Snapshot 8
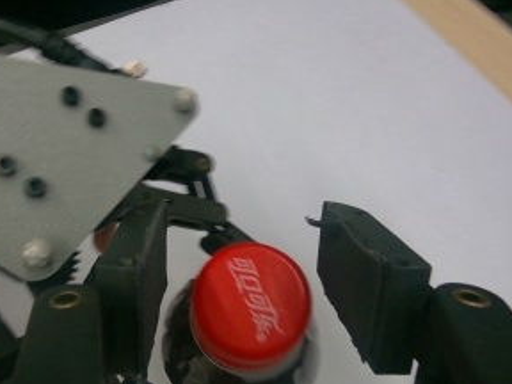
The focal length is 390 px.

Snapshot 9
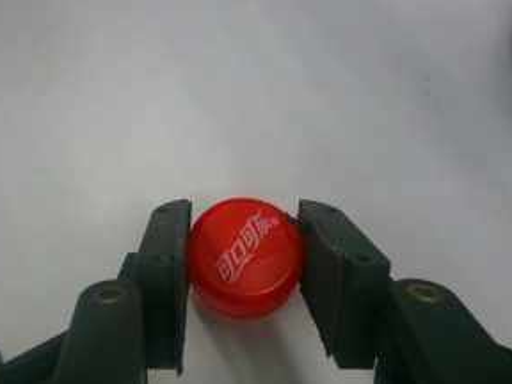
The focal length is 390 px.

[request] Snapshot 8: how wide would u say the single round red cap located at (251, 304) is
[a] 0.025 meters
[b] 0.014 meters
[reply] [a] 0.025 meters
